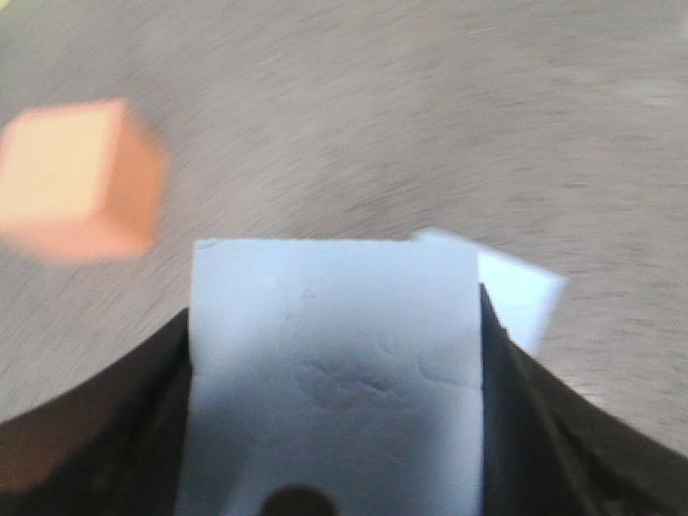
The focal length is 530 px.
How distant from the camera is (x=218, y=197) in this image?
12.60 inches

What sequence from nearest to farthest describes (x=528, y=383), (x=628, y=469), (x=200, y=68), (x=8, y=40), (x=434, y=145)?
1. (x=628, y=469)
2. (x=528, y=383)
3. (x=434, y=145)
4. (x=200, y=68)
5. (x=8, y=40)

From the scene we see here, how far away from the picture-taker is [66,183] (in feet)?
0.877

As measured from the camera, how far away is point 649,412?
0.806 ft

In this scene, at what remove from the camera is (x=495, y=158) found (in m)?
0.299

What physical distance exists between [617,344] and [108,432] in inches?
9.82

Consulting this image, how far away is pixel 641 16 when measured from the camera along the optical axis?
0.314 metres

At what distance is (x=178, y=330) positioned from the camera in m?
0.101

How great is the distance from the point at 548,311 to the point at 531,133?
3.99 inches

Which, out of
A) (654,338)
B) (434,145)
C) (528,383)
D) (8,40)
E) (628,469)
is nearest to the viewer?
(628,469)

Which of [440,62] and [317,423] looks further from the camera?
[440,62]

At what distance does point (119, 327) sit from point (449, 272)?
25.1 centimetres

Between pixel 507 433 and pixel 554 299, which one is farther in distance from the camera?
pixel 554 299

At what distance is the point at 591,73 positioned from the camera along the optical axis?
30.7 centimetres

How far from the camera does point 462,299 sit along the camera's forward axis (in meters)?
0.103

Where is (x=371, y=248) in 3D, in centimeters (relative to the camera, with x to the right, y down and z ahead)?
(0.5, 0.3, 10.3)

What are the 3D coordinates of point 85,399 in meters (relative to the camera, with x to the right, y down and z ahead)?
(-0.037, 0.024, 0.077)

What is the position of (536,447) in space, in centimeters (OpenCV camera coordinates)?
(2.9, 3.2, 8.0)

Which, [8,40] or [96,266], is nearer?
[96,266]

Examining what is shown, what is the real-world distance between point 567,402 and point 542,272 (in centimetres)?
20.4

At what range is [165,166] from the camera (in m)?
0.333

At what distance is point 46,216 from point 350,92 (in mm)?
183

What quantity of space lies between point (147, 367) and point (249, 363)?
19 millimetres
